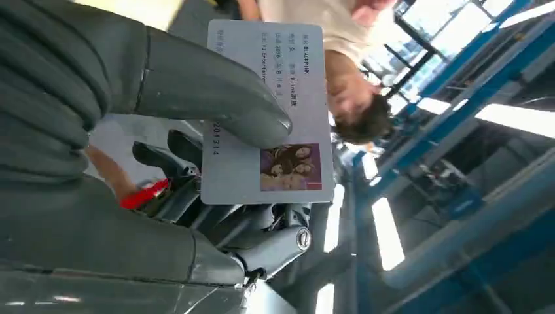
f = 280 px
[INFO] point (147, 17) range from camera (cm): 53.6
